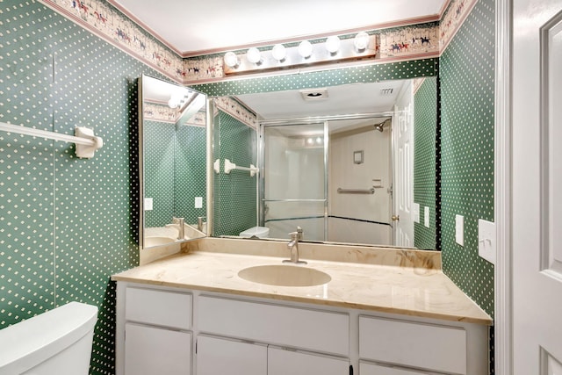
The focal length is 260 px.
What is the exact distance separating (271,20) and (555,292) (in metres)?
1.62

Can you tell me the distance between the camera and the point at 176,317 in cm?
126

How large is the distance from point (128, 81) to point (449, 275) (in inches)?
77.8

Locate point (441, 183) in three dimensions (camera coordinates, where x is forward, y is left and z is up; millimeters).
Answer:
(1365, -838, 18)

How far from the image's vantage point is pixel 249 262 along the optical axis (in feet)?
5.27

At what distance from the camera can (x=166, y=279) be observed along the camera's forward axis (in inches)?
50.1

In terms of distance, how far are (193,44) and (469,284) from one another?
2.02m

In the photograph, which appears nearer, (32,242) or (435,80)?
(32,242)

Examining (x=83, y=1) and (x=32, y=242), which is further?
(x=83, y=1)

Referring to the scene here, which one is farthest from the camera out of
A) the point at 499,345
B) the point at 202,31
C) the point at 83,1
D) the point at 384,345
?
the point at 202,31

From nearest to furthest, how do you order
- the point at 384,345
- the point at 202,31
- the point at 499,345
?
the point at 499,345 → the point at 384,345 → the point at 202,31

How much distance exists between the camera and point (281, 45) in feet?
5.34

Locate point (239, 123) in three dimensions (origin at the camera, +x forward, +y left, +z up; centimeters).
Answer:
(179, 29, 44)

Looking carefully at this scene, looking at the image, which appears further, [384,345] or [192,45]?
[192,45]

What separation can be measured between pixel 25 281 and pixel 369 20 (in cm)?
203

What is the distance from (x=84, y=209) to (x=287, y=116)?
1.20 meters

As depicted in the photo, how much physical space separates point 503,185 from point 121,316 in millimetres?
1736

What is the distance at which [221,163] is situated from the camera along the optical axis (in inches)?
71.9

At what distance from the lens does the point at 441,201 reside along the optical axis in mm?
1376

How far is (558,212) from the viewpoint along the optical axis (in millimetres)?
619

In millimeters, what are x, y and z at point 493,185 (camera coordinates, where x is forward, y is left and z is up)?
(861, -702, 6)

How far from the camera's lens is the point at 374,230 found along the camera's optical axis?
154 cm

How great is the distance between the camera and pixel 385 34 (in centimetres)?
150
